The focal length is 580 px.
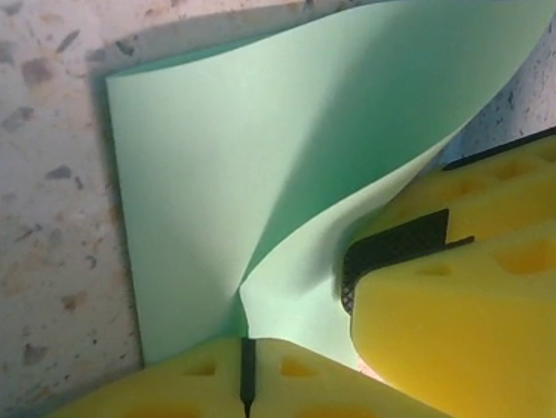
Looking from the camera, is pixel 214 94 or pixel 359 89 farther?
pixel 359 89

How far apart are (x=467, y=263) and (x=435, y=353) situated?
0.049 feet

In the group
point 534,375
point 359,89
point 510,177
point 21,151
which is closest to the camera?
point 21,151

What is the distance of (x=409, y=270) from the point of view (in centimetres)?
9.9

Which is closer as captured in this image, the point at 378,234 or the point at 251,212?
the point at 251,212

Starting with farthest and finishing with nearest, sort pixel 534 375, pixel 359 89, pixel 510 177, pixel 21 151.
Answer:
1. pixel 510 177
2. pixel 359 89
3. pixel 534 375
4. pixel 21 151

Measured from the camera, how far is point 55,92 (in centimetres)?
6.0

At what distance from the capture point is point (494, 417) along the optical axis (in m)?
0.088

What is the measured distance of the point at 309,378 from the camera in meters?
0.078

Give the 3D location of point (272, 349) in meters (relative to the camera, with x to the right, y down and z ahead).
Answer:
(-0.001, 0.020, 0.086)

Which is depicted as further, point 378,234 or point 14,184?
point 378,234

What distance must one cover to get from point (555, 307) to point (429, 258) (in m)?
0.025

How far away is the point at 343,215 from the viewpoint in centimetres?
10.9

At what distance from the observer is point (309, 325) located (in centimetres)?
11.4

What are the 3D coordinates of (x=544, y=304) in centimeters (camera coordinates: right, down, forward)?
(3.5, 1.2, 7.8)

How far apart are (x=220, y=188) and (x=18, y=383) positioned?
0.118ft

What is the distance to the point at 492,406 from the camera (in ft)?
0.288

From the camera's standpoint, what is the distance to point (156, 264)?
0.258ft

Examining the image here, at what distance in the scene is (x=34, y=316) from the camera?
0.066m

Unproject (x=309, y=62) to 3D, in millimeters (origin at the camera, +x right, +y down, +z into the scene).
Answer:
(5, -23, 91)

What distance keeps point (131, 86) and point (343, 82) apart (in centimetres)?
4.3

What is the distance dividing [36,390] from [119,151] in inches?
1.19

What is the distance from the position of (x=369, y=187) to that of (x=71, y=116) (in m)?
0.061
